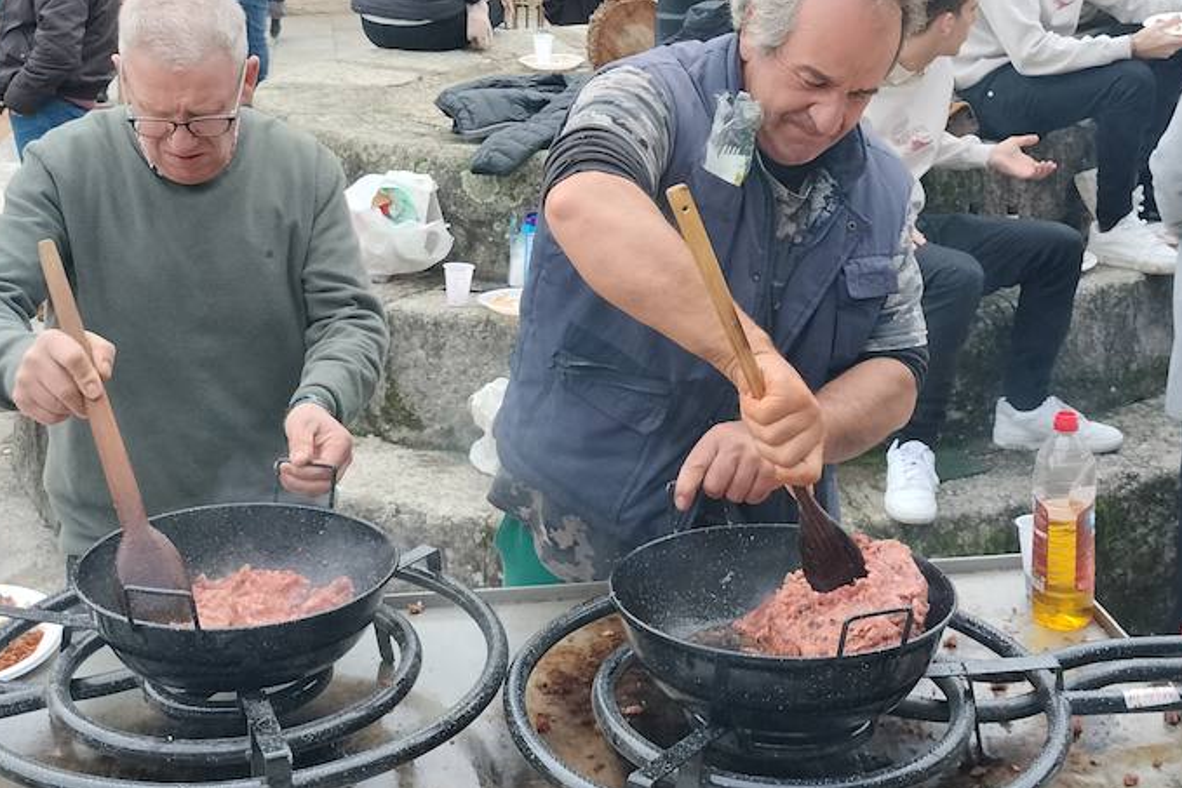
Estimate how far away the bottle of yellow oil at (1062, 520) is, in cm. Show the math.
Opposite edges: (1065, 407), (1059, 632)
Real size ≈ 35.9 cm
Size in the image = √((1065 − 1059)² + (632 − 407)²) = 225 px
Focal length ≈ 1640 px
Distance from the camera = focal length × real size ÷ size in the image = 1640 × 35.9 ÷ 225 = 261.7 cm
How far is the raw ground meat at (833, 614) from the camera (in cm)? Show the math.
Opposite edges: (741, 648), (914, 557)
Real size ≈ 26.2 cm
Size in the image = √((914 − 741)² + (648 − 557)²) = 195 px
Distance from the camera = focal length × real size ÷ size in the image = 1640 × 26.2 ÷ 195 = 220.3 cm
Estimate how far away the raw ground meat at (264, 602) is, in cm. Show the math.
Opposite edges: (194, 604), (353, 583)
Real size ≈ 21.8 cm
Size in the image = √((353 − 194)² + (604 − 583)²) = 160 px
Distance from the camera = focal length × real size ÷ size in the image = 1640 × 21.8 ÷ 160 = 223.4 cm
